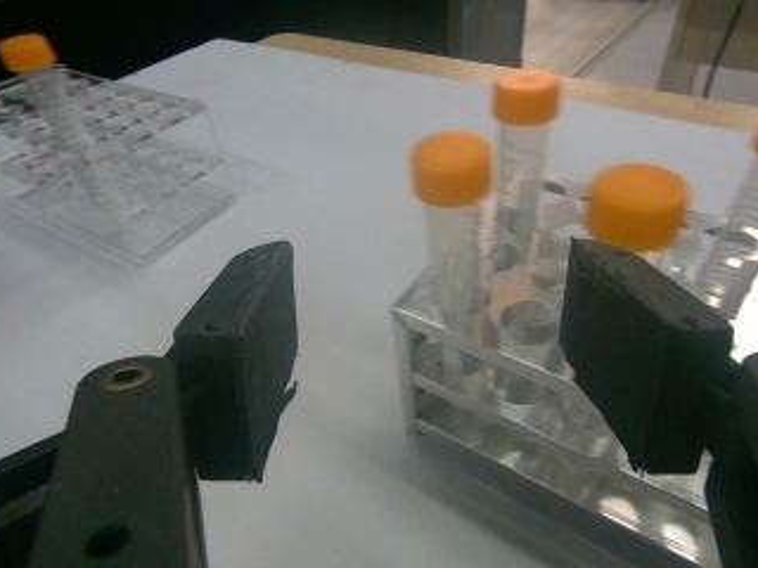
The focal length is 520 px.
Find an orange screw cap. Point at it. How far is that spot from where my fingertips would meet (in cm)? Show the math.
Where the fingertips would meet: pixel (433, 313), depth ≈ 11.2 cm
Orange screw cap: pixel (638, 195), depth ≈ 10.9 cm
Forward = object depth - fingertip depth = 10.9 - 11.2 = -0.3 cm
Right of the fingertips ≈ 4.3 cm
Down from the fingertips ≈ -2.5 cm
Distance = sqrt(forward^2 + right^2 + down^2) = sqrt((-0.3)^2 + 4.3^2 + (-2.5)^2) = 5.0 cm
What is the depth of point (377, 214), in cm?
33.5
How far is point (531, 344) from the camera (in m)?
0.15
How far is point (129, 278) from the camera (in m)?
0.30
